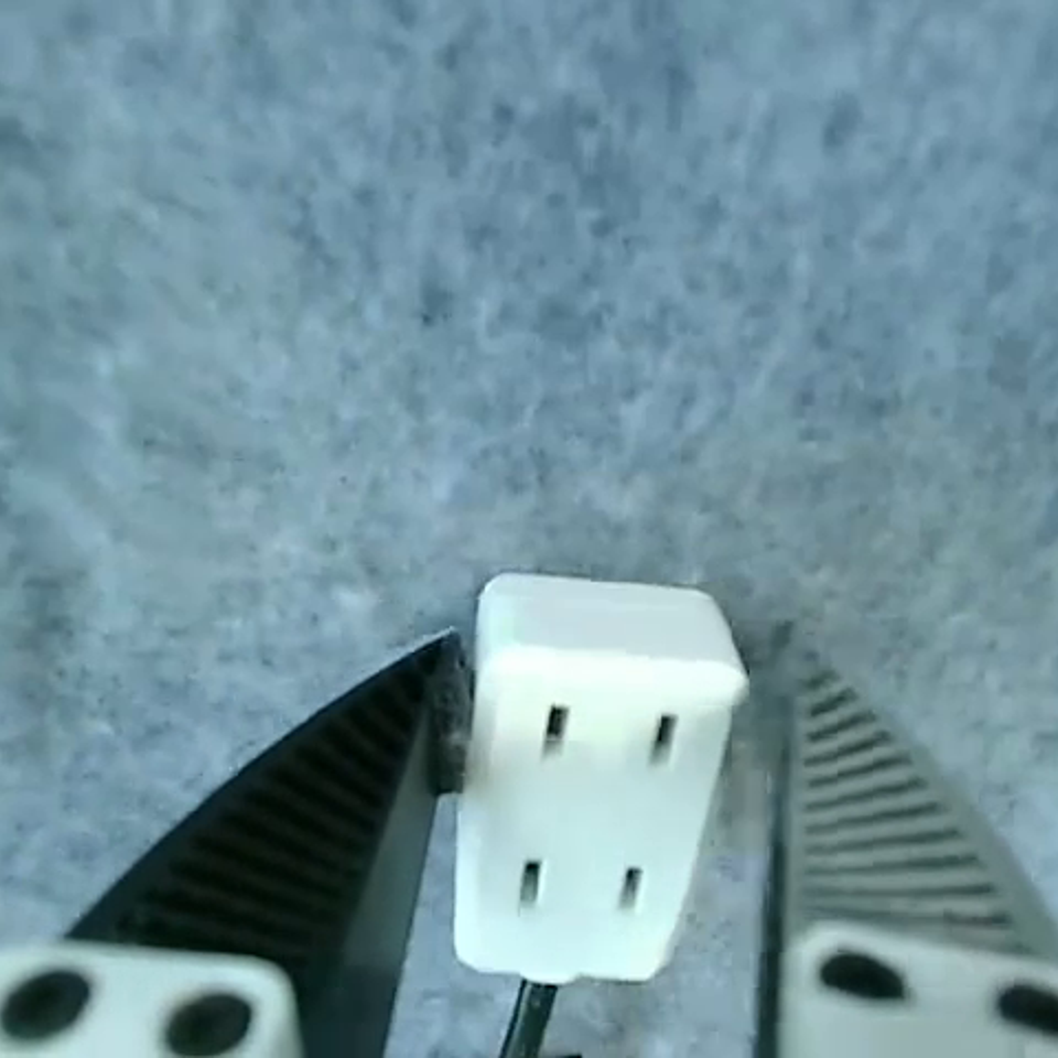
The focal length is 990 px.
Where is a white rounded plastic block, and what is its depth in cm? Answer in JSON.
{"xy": [611, 684], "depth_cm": 10.6}
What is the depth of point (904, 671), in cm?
13.1
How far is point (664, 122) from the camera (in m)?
0.093
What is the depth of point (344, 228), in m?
0.096
